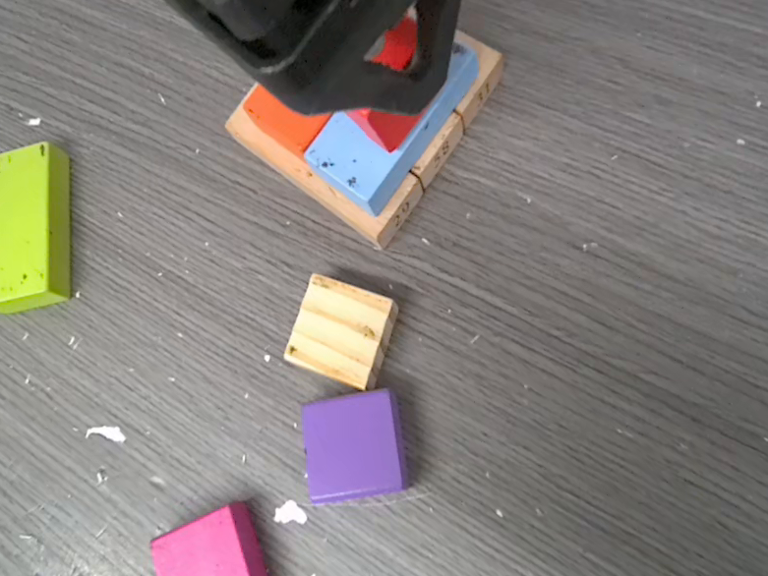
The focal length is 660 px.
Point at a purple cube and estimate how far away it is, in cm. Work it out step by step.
Location: (354, 448)
Opposite edges: (306, 453), (399, 439)
Span in pixels = √((399 − 306)² + (453 − 439)²) = 94 px
Real span ≈ 3.0 cm
Depth = focal length × real span ÷ span in pixels = 660 × 3.0 ÷ 94 = 21.1 cm
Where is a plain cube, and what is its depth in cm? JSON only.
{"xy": [209, 567], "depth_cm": 20.7}
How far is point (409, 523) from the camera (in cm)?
21.1
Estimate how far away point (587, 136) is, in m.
0.23
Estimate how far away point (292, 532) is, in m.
0.22
